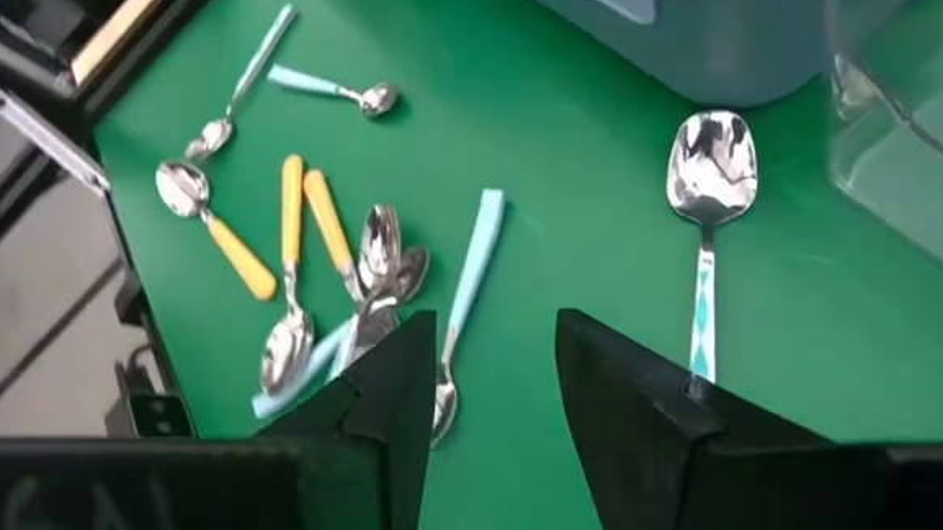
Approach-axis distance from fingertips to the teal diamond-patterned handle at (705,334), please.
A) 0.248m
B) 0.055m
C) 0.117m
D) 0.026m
C
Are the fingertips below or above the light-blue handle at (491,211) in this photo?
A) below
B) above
A
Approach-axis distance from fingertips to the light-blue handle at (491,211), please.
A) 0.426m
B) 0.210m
B
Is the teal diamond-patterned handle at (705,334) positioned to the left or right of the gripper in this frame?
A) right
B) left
A
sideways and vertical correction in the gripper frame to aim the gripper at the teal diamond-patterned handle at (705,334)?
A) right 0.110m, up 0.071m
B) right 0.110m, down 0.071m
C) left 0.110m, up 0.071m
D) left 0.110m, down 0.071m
B
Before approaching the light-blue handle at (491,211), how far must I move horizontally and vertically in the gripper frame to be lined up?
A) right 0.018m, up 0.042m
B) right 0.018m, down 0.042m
B
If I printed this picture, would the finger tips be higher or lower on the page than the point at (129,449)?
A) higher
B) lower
A
